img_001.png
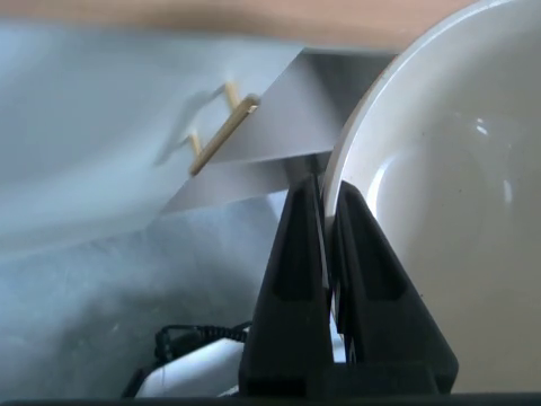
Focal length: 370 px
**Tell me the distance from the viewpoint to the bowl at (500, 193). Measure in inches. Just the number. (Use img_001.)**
6.1

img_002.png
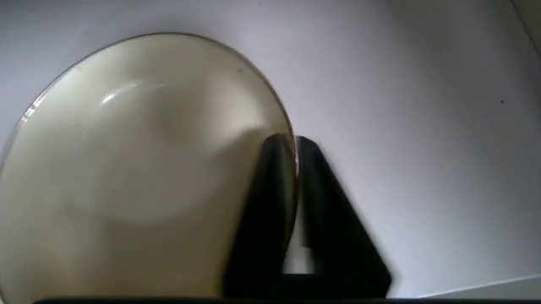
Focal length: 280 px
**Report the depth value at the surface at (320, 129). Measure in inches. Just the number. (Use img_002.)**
6.9

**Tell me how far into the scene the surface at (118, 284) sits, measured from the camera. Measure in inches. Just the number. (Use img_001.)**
31.7

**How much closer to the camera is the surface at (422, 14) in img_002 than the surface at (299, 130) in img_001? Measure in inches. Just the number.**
18.2

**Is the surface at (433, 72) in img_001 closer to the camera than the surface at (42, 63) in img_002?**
Yes.

